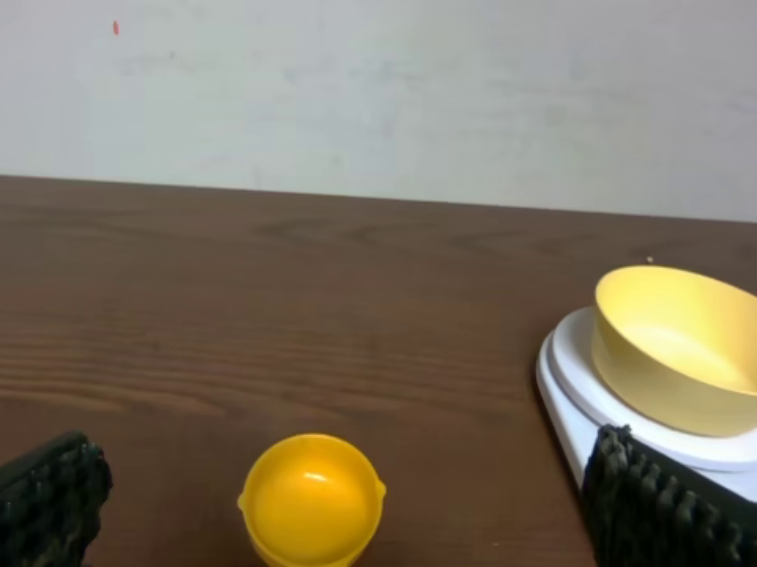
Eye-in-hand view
- Is the pale yellow-green bowl seen at (x=710, y=361) left or right of the gripper, and by how much?
- 23.4 cm right
- The small yellow scoop seen at (x=309, y=501): left or right of the hand?
- left
- on the wrist cam picture how far up or down is the small yellow scoop seen at (x=309, y=501) from where the fingers aim
- 14.4 cm down
